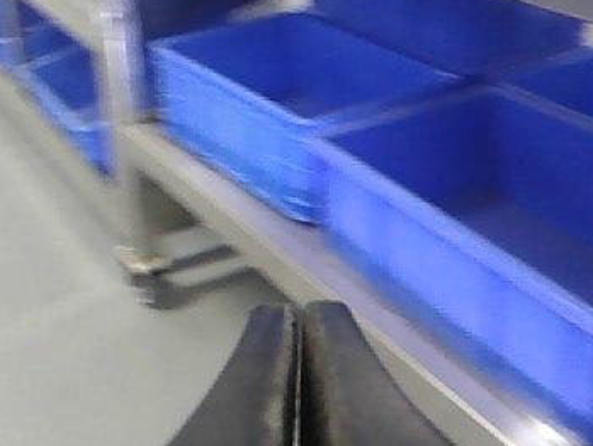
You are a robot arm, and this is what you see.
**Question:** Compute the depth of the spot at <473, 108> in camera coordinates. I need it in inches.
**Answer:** Estimated at 48.5 in.

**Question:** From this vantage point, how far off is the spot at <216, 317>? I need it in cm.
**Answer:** That's 163.3 cm.

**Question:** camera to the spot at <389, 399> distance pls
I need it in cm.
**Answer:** Maybe 9.2 cm.

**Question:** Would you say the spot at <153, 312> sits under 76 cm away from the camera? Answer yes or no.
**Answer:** No.

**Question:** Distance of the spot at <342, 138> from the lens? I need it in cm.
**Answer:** 111.1 cm from the camera.

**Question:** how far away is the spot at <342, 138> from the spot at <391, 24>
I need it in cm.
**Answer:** Straight line: 38.0 cm.

